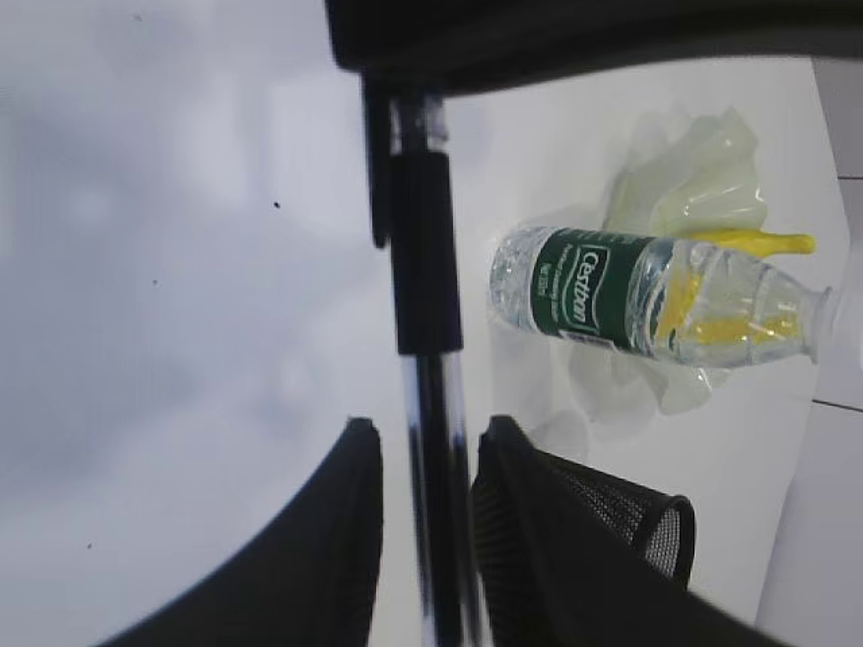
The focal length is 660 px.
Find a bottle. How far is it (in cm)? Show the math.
Pixel: (669, 299)
Edges: (492, 265), (831, 328)
Span in the image = sqrt((831 - 492)**2 + (328 - 265)**2) = 345 px
Real span ~ 16.8 cm
Distance = focal length * real span / span in the image = 660 * 16.8 / 345 = 32.1 cm
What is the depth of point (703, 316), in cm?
30.6
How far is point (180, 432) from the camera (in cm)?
24.3
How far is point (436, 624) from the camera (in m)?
0.102
